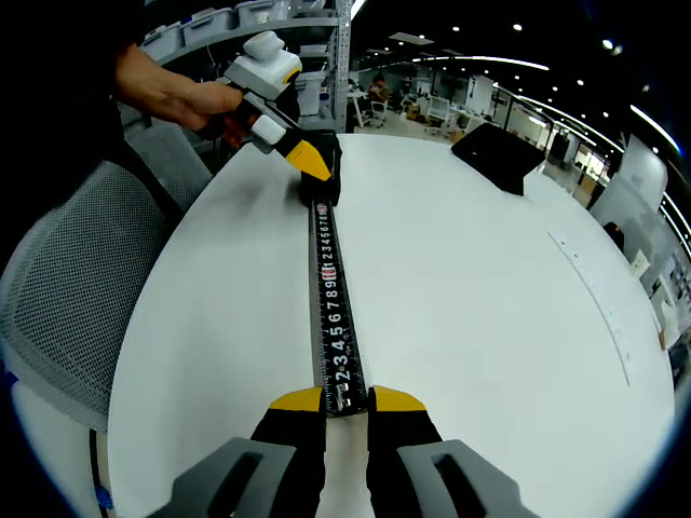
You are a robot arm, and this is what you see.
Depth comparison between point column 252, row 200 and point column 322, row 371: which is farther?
Point column 252, row 200

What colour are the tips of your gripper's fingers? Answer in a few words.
yellow

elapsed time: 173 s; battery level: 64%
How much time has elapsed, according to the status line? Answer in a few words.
173 s

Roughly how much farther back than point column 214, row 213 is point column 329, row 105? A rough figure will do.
85 cm

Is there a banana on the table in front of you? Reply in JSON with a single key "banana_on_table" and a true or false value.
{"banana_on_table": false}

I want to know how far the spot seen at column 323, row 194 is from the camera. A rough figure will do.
25 cm

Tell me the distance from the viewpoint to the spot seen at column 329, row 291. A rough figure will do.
16 cm

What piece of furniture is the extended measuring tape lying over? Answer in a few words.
a white table

